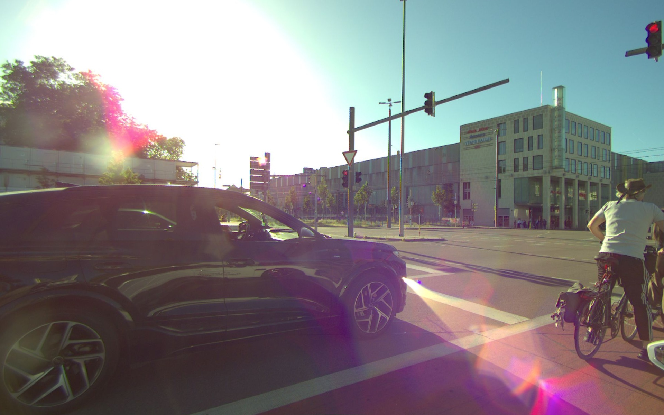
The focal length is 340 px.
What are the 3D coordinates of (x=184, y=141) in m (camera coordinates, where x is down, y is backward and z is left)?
(-12.77, -66.58, 29.35)

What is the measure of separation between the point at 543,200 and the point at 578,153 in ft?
50.9

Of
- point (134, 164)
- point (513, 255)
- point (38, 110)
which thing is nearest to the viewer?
point (513, 255)

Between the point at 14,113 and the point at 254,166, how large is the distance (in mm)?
41971

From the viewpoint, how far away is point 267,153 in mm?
33452

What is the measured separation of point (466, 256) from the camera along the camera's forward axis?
10.8 m

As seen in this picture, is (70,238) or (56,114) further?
(56,114)

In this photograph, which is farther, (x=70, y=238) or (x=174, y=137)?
(x=174, y=137)

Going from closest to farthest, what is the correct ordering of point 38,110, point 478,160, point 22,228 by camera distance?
point 22,228 → point 38,110 → point 478,160

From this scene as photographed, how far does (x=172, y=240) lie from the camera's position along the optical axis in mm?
2919

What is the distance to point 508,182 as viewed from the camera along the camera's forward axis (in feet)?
214

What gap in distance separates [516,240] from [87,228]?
18979 millimetres

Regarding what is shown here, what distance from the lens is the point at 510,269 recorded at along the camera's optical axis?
8705 millimetres

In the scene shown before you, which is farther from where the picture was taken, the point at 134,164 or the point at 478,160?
the point at 478,160

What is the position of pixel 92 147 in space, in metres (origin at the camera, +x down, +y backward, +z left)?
(-8.41, -48.04, 34.18)

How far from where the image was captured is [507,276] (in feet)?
25.2

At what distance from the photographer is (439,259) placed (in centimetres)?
1004

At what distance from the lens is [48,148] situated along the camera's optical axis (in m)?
38.8

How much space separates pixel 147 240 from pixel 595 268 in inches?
181

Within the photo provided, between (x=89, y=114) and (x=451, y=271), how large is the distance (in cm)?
5408

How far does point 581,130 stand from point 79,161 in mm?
84099

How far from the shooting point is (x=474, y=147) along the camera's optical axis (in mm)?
71042

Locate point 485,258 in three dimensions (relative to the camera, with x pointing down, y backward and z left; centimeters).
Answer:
(143, -1051, -467)
